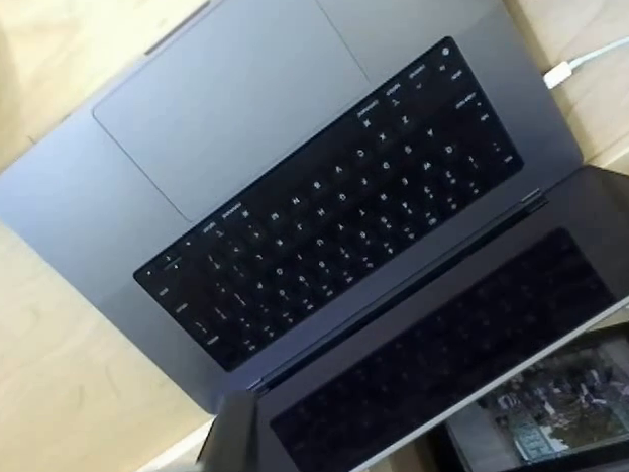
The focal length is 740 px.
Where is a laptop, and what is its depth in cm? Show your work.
Location: (313, 203)
Edge pixels: (169, 375), (533, 63)
Apparent size = √((533 − 169)² + (375 − 63)²) = 479 px
Actual size ≈ 35.4 cm
Distance = focal length × actual size ÷ apparent size = 740 × 35.4 ÷ 479 = 54.7 cm
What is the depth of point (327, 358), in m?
0.575
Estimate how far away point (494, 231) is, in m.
0.552
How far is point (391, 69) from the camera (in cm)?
49.2
